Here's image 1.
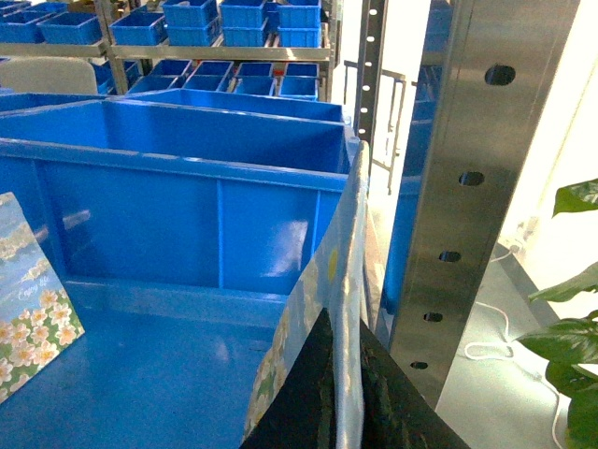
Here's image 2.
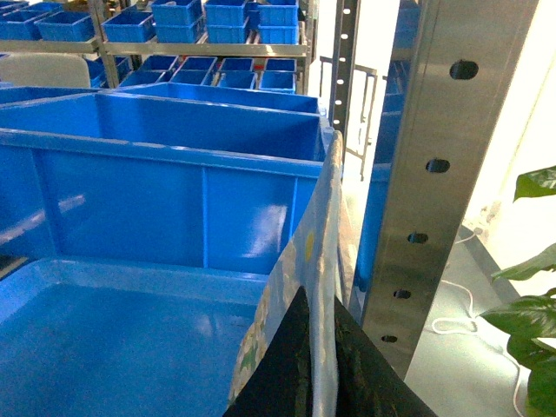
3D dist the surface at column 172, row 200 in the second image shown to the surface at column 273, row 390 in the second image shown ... 351mm
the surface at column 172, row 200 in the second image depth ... 388mm
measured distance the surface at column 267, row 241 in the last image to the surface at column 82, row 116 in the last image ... 478mm
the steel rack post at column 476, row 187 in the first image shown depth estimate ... 191mm
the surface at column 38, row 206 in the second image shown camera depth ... 406mm
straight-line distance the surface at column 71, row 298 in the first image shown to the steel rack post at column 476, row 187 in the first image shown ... 441mm
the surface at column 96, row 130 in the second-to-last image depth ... 657mm
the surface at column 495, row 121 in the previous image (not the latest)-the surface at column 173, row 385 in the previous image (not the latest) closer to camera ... the surface at column 495, row 121 in the previous image (not the latest)
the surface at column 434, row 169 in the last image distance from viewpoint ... 191mm
